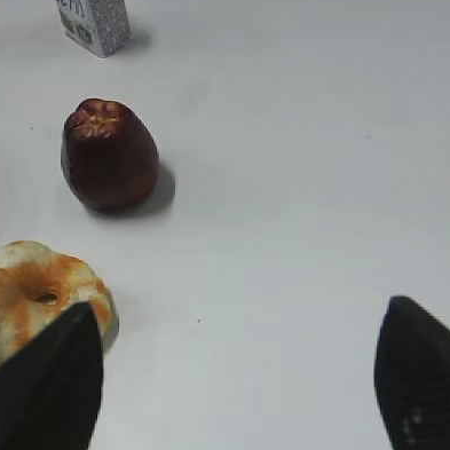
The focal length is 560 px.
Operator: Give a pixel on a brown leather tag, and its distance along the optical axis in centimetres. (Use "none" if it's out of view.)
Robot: none
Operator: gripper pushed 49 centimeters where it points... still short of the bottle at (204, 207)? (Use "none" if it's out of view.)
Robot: none
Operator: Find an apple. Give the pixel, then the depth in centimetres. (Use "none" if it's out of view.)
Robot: (110, 155), 38 centimeters
